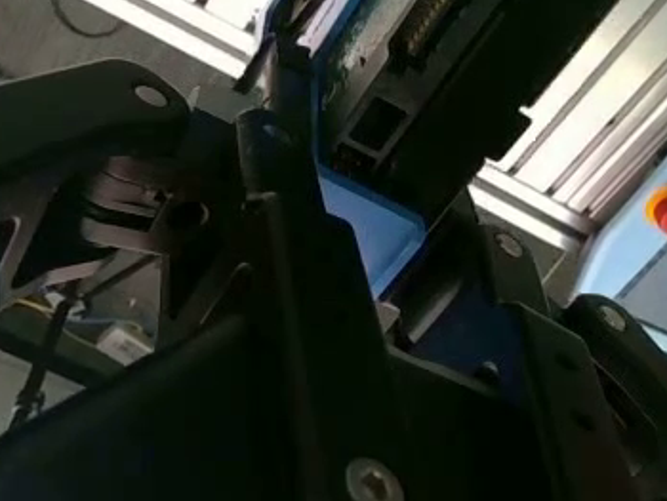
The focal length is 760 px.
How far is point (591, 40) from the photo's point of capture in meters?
0.55

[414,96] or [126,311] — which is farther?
[126,311]

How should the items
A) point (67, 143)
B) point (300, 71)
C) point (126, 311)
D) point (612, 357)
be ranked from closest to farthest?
point (67, 143), point (612, 357), point (300, 71), point (126, 311)

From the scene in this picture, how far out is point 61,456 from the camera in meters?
0.06

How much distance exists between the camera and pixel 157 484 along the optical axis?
6.5 cm

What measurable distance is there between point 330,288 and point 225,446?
0.073 feet

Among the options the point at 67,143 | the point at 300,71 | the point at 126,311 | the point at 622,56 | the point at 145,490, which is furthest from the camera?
the point at 126,311

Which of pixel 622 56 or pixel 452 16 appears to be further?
pixel 622 56

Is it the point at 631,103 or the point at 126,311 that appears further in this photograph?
the point at 126,311

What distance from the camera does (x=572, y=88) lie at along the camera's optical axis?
569 mm

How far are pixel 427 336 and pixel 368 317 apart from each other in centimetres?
4.4

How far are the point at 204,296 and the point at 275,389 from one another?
30mm

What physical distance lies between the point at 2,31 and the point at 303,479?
1.52m

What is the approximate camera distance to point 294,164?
0.357ft

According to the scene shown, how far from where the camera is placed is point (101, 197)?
0.10m

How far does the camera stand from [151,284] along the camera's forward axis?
174.8 centimetres

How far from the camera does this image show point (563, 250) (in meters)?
0.70

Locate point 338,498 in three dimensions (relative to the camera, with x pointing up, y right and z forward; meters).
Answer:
(-0.020, 0.000, 0.065)

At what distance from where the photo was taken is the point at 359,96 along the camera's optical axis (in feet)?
0.41

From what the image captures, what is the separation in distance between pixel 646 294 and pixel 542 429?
24.09 inches

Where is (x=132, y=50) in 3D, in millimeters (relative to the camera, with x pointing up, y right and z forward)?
(384, -387, 1412)

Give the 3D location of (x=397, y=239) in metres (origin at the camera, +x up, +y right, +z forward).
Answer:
(0.002, 0.011, 0.131)

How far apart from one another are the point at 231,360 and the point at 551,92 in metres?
0.54
